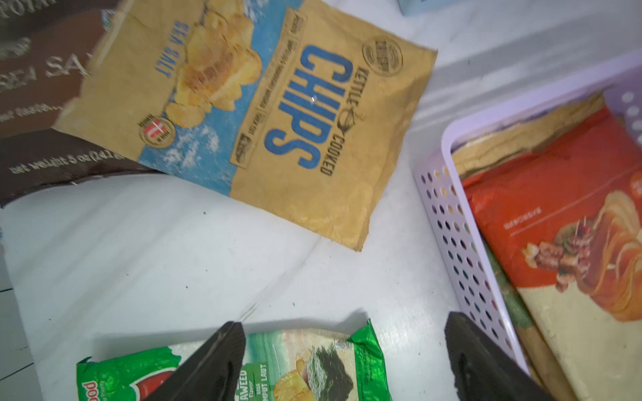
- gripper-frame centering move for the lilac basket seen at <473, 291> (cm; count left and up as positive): [-12.3, -6.5]
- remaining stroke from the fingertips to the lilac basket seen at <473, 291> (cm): 7.9
